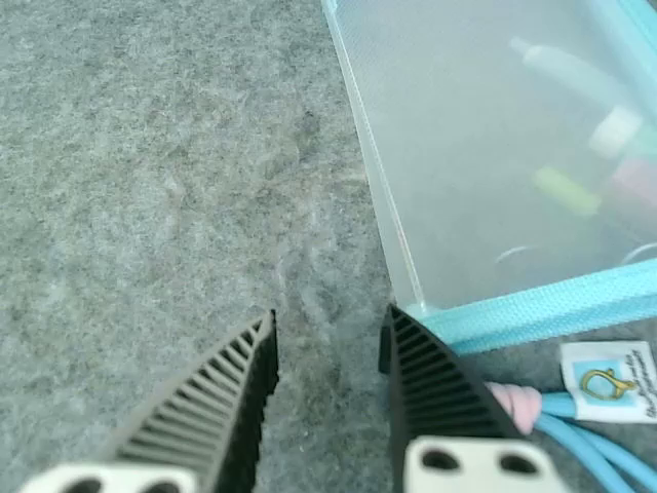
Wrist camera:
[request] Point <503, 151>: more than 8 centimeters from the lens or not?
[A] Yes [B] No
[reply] [A]
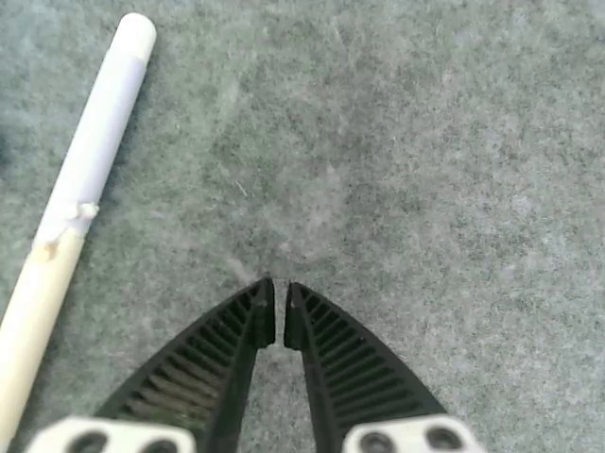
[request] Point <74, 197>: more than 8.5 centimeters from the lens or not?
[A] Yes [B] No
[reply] [A]
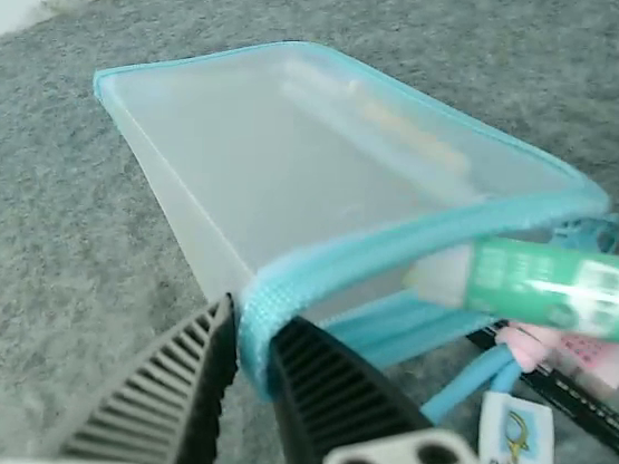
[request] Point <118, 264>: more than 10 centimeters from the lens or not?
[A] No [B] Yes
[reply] [B]
